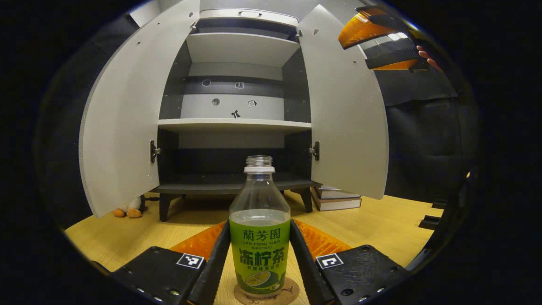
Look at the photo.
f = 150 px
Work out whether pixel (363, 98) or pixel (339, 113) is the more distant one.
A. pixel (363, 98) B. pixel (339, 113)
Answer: B
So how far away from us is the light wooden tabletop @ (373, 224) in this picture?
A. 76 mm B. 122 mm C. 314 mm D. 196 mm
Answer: C
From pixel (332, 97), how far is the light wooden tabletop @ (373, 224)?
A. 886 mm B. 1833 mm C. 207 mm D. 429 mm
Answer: D
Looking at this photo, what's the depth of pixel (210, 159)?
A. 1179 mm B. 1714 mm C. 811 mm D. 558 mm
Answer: D
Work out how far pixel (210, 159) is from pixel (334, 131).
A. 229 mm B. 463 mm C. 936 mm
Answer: B
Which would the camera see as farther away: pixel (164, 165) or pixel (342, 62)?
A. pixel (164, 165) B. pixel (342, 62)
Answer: A
